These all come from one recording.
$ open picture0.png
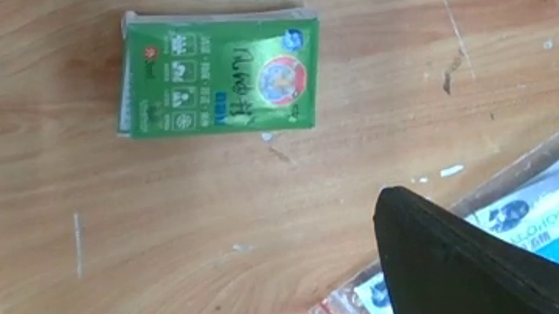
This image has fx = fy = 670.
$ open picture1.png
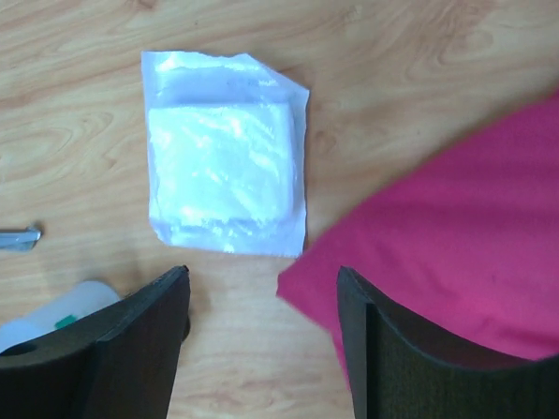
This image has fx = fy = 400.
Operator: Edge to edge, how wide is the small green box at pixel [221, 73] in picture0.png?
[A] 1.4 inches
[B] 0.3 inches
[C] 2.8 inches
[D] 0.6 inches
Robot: [A]
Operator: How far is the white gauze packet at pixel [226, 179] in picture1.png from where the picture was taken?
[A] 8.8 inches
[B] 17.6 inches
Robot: [A]
